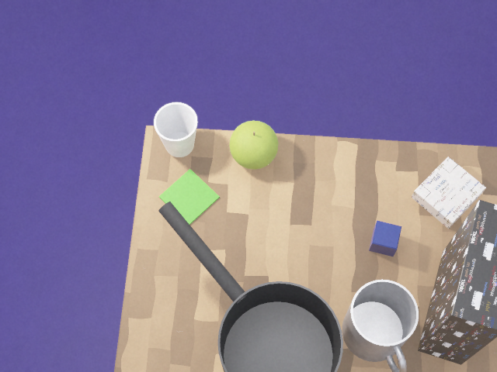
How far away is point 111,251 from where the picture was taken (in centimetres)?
217.1

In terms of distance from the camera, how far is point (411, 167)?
1322 millimetres

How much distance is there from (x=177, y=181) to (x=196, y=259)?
0.13 m

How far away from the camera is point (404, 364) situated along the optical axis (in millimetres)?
1110

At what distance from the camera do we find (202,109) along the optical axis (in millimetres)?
2333

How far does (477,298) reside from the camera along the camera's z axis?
3.326 ft

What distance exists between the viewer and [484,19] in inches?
96.39

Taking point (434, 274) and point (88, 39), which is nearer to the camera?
point (434, 274)

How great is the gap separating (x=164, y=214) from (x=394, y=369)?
391 mm

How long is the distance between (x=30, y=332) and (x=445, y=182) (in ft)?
4.05

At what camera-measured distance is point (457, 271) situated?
1066 millimetres

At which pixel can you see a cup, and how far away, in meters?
(176, 128), 1.331 meters

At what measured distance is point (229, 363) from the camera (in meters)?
1.20

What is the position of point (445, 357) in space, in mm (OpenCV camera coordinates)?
(284, 248, 1192)

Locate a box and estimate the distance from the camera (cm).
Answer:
[465, 291], 101.8 cm

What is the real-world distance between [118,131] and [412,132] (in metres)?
0.82

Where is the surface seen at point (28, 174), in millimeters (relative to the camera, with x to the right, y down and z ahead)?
(-602, -31, 2255)

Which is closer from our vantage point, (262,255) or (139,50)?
(262,255)

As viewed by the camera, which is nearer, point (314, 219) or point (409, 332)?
point (409, 332)
